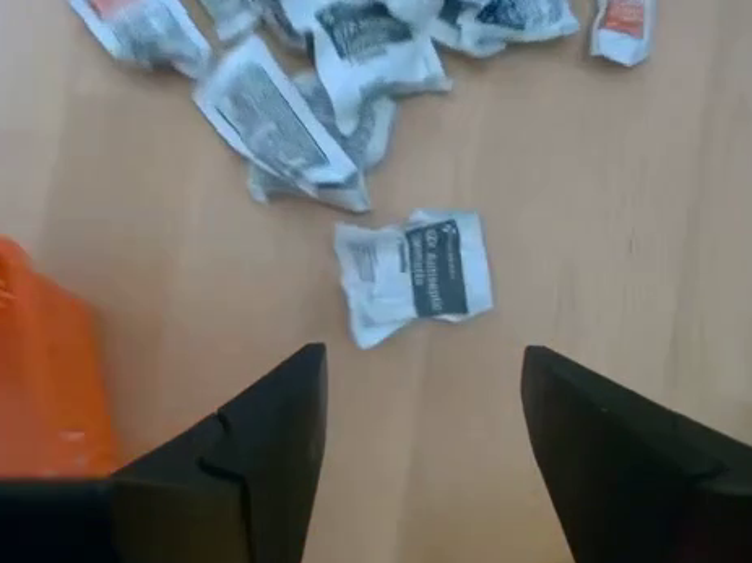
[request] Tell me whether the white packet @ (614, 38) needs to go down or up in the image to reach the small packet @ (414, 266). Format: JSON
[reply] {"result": "down"}
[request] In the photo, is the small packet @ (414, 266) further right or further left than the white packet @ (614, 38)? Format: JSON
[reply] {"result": "left"}
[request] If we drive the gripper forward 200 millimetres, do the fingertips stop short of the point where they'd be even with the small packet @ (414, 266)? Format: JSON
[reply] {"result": false}
